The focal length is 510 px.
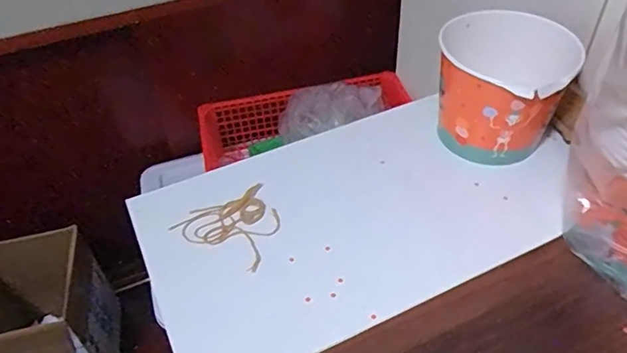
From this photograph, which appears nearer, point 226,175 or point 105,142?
point 226,175

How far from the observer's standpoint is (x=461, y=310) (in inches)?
19.54

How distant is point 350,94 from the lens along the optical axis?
1066 mm

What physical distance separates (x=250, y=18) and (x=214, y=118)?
0.232m

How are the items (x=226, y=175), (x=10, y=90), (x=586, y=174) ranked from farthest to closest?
1. (x=10, y=90)
2. (x=226, y=175)
3. (x=586, y=174)

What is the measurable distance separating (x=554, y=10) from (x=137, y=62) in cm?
97.0

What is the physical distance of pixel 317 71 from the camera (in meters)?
1.285

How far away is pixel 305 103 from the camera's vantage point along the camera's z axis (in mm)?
1018

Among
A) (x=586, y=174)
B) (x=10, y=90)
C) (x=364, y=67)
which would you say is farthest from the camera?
(x=364, y=67)

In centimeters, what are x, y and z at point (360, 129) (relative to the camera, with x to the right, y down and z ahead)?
(6.4, -6.4, 68.7)

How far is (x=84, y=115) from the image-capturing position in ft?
3.461

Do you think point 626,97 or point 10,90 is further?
point 10,90

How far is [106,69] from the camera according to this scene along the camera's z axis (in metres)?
0.976

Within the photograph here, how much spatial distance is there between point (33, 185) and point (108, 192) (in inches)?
6.93

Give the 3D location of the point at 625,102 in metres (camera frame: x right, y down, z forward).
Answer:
(0.256, -0.061, 0.416)

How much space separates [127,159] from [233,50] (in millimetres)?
388

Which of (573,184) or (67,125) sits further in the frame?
(67,125)

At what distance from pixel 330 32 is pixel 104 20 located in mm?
532

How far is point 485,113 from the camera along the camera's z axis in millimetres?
584

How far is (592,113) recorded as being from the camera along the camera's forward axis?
1.475 feet

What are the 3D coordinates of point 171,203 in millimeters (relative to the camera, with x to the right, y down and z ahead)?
(-166, 31, 591)

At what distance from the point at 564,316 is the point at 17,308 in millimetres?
1197

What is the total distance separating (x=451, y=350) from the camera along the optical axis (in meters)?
0.472
